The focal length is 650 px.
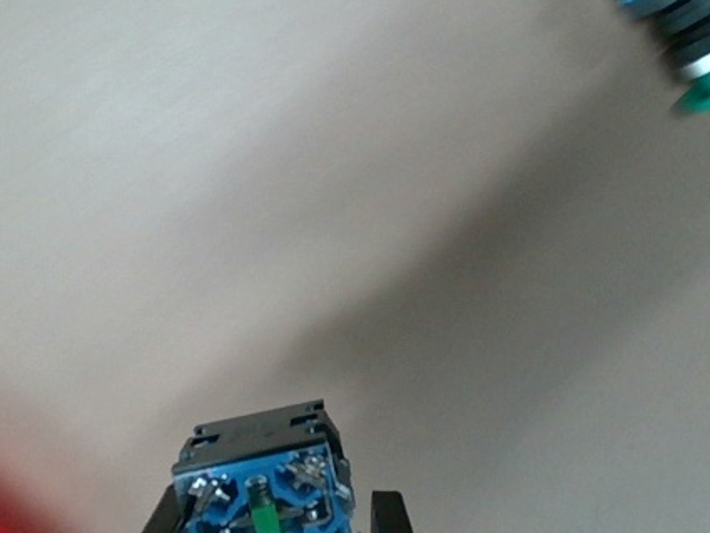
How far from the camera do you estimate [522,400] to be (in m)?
0.266

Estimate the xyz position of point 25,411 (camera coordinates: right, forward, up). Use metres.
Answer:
(-0.131, 0.250, -0.058)

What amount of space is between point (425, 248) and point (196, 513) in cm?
14.3

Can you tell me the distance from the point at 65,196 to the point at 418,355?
0.146 metres

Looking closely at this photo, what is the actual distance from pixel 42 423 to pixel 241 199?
0.122m

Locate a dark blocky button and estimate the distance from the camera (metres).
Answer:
(259, 530), 0.130 metres

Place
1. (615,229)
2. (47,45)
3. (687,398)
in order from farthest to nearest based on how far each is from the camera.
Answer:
(687,398) > (615,229) > (47,45)

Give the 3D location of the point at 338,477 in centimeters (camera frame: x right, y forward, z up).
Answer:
(-0.4, 13.6, -4.4)

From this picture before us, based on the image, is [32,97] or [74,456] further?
[74,456]

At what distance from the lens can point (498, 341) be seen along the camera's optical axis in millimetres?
259

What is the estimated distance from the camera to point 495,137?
0.239 metres

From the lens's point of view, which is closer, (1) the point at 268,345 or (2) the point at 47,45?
(2) the point at 47,45

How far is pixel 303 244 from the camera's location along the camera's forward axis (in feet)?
0.797

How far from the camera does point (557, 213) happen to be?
248mm

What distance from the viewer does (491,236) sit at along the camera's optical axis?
0.813 ft

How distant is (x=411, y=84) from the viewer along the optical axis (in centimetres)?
23.2

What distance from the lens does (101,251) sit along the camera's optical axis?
23.7cm

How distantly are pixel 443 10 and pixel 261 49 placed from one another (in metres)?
0.065
